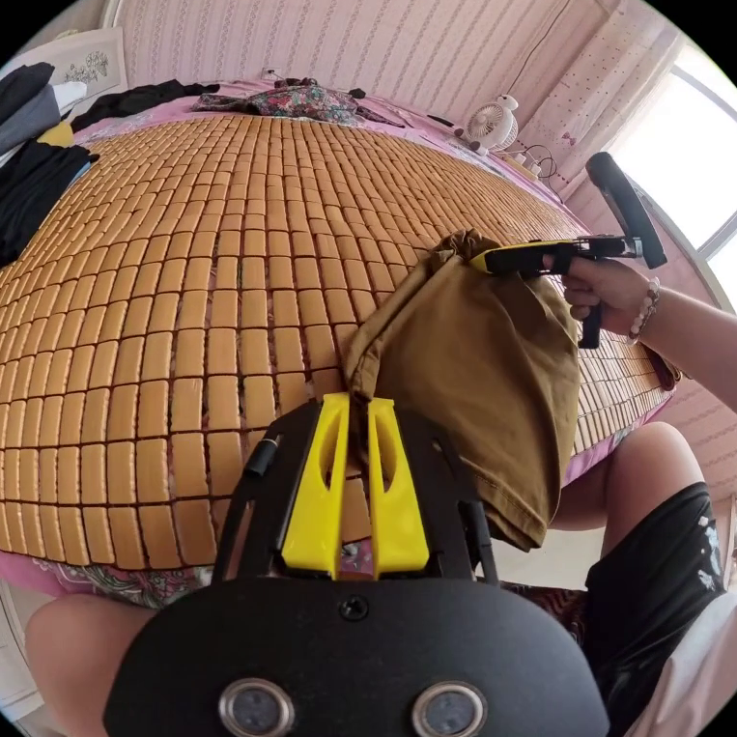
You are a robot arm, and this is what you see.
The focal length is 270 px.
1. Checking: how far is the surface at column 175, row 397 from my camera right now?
The depth is 140 mm.
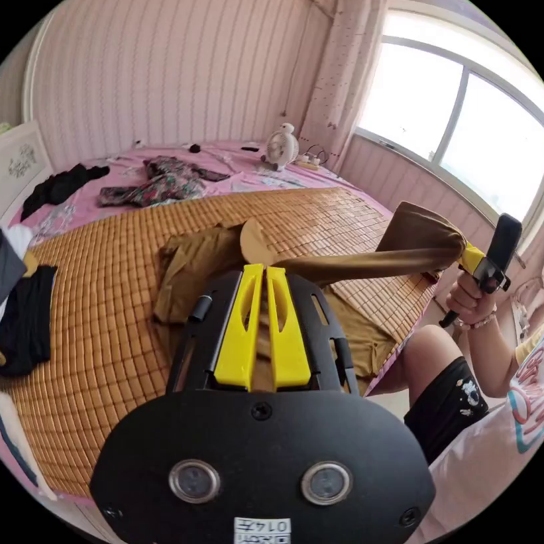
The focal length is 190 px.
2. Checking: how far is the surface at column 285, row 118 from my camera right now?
The depth is 1525 mm.
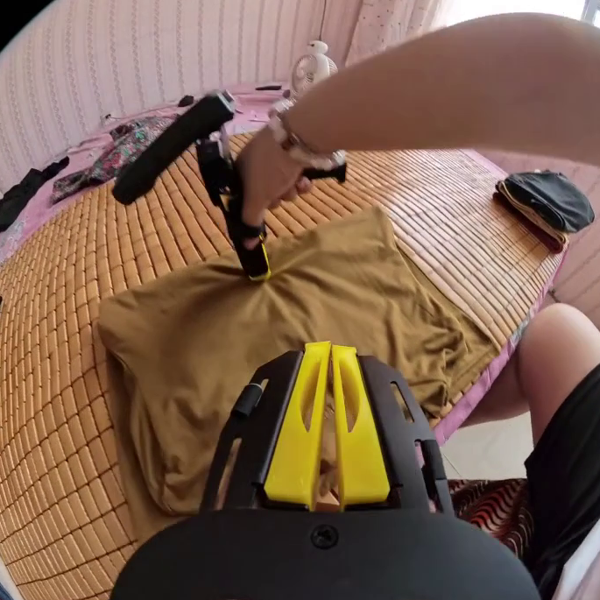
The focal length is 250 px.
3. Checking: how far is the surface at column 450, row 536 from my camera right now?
The depth is 31 mm.
